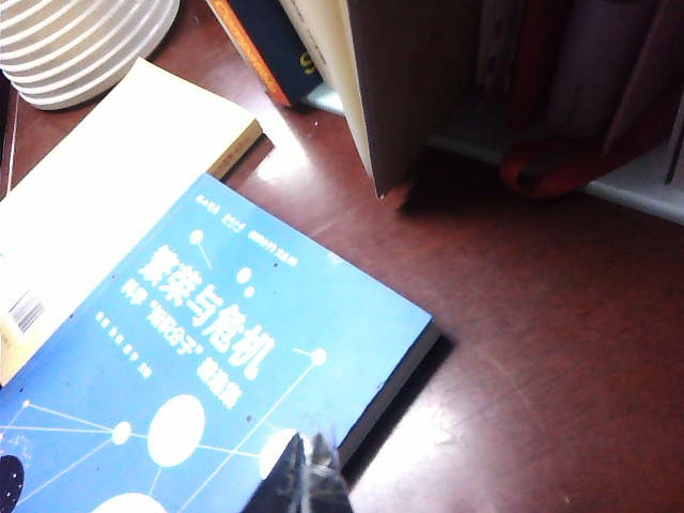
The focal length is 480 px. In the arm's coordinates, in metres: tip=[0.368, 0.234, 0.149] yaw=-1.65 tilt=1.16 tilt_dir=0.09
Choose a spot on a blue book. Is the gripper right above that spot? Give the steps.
Blue book: pixel (231, 337)
Where the gripper would land: (430, 506)
Error right in the image ≈ -0.078 m
Error up in the image ≈ 0.066 m
Image right, in the arm's axes = (cos(yaw), sin(yaw)) = (cos(-1.65), sin(-1.65)) = (-0.079, -0.997)
Image up, in the arm's axes = (-sin(yaw), cos(yaw)) = (0.997, -0.079)
Move = error right × image right + error up × image up = -0.078 × (-0.079, -0.997) + 0.066 × (0.997, -0.079) = (0.072, 0.073) m
Goal = tip + move = (0.368, 0.234) + (0.072, 0.073) = (0.440, 0.307) m
Distance to move = √(0.072² + 0.073²) = 0.103 m
Lined up (within 0.02 m)? 0.103 ≥ 0.02, so no
